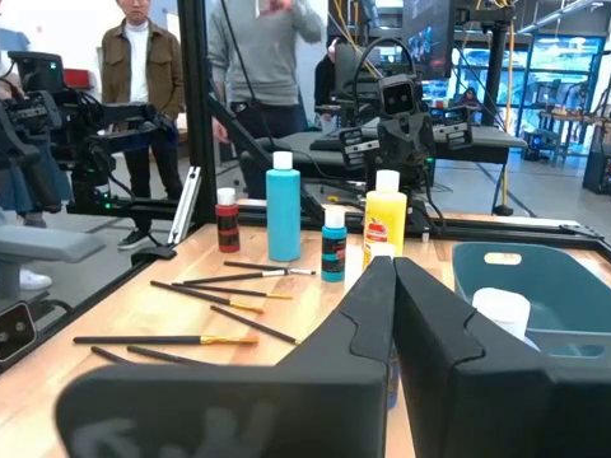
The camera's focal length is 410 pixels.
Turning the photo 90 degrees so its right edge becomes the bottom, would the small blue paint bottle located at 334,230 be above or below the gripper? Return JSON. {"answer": "above"}
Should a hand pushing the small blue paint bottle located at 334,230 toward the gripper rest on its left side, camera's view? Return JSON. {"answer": "yes"}
